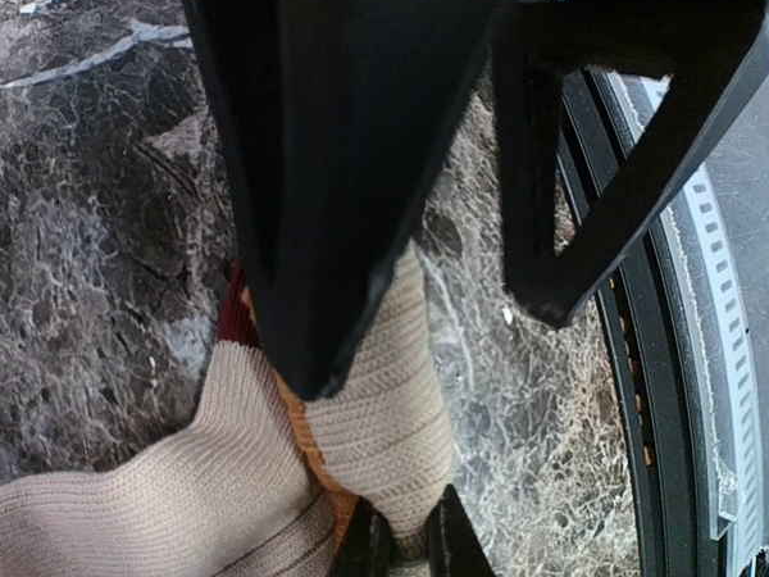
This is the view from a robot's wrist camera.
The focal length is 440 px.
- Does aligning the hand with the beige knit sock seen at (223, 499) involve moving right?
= no
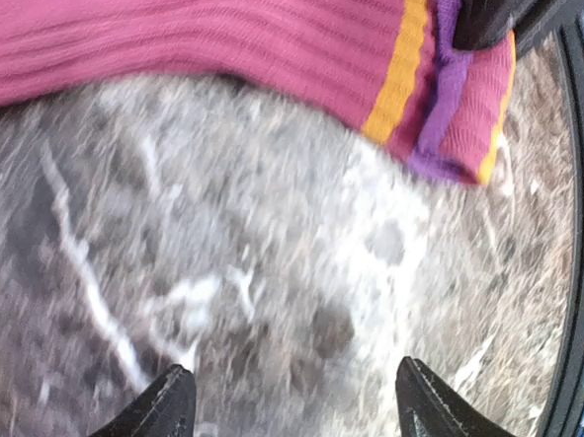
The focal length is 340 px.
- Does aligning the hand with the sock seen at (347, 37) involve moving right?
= yes
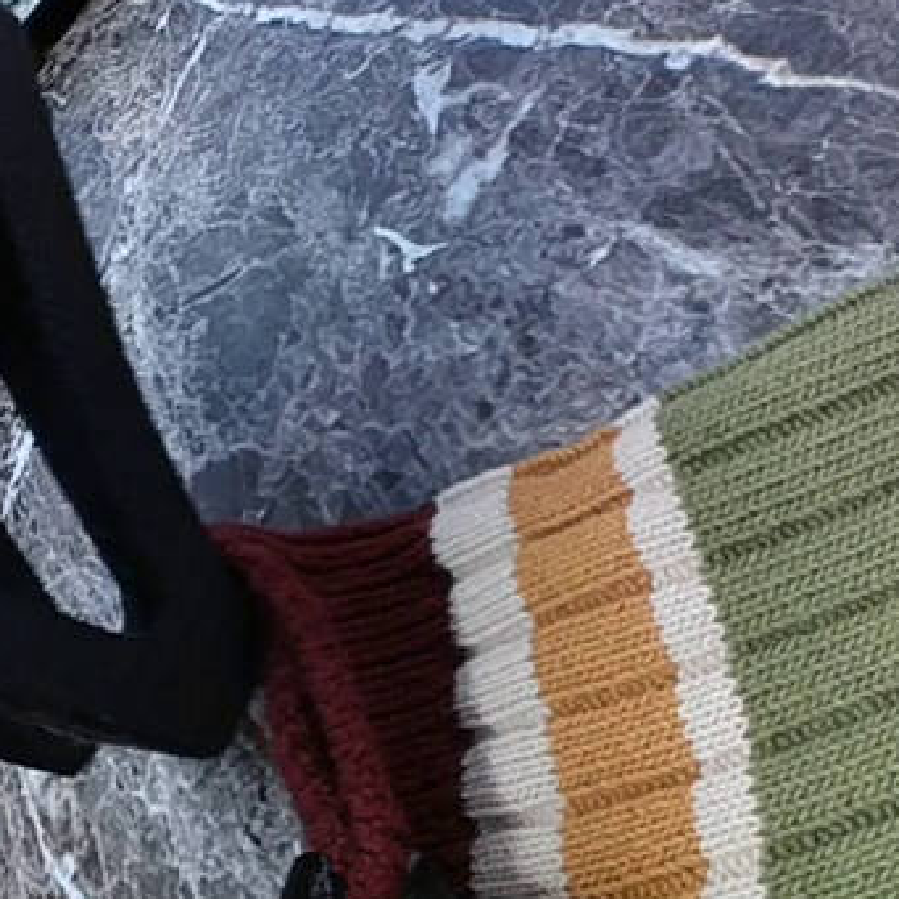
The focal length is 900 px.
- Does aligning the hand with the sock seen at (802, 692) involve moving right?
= yes
